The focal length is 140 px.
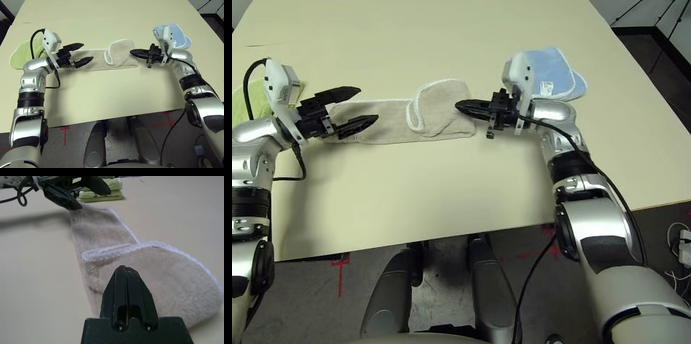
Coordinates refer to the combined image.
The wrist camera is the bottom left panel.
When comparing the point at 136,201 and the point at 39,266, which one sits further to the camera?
the point at 136,201

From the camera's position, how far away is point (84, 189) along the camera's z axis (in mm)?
433

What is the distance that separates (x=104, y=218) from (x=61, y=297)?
21.4 cm

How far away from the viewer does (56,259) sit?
0.229 m

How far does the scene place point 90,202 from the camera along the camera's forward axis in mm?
449

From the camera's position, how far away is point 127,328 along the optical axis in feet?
0.201

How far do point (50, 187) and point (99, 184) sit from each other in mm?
98

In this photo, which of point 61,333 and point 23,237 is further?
point 23,237

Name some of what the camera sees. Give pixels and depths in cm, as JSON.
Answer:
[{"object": "green cloth", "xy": [106, 198], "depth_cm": 45.3}]

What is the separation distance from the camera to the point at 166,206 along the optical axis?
42.5cm

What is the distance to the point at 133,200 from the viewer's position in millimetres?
455

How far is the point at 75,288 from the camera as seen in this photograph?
186 millimetres

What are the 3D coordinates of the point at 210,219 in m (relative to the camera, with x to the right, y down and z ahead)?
(0.270, -0.106, 0.362)

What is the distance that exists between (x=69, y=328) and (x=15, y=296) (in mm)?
87

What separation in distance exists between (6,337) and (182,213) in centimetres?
45.6

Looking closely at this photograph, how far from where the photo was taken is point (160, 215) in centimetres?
37.3

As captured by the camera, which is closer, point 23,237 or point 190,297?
point 190,297

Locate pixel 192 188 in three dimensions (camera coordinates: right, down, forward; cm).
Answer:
(36.7, -31.6, 59.8)
